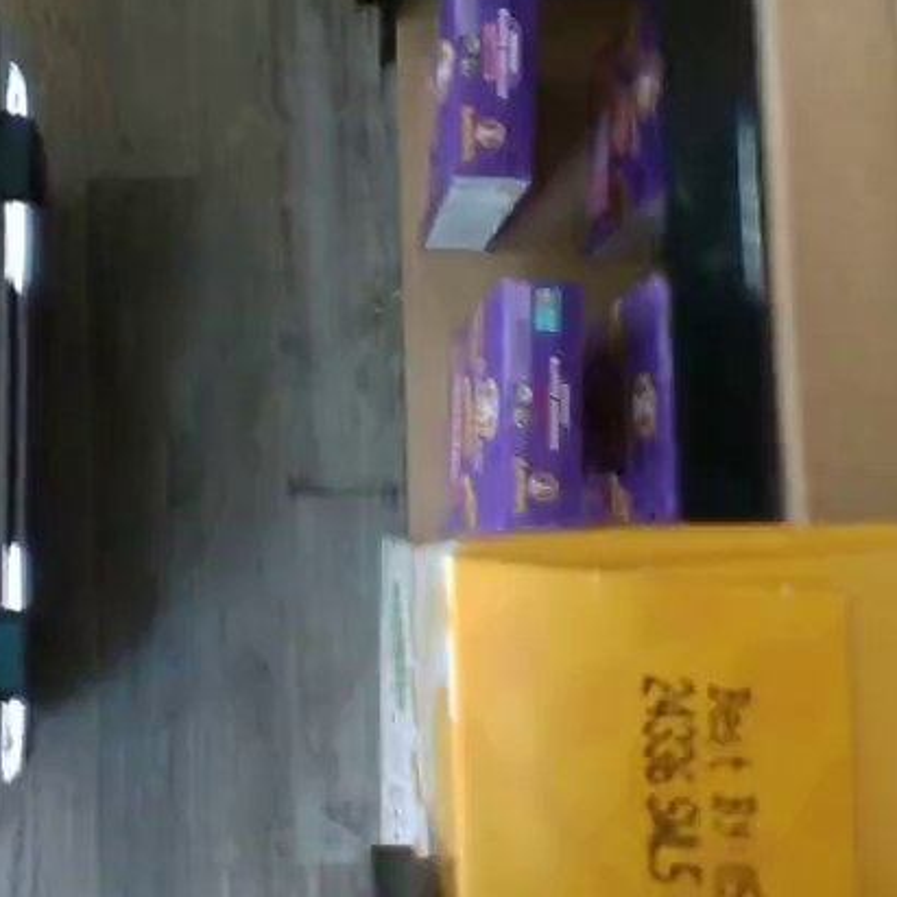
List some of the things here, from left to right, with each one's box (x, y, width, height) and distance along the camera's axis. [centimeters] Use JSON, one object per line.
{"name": "purple box", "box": [450, 279, 133, 254], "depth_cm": 72.8}
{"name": "purple box", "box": [583, 275, 98, 249], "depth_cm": 79.2}

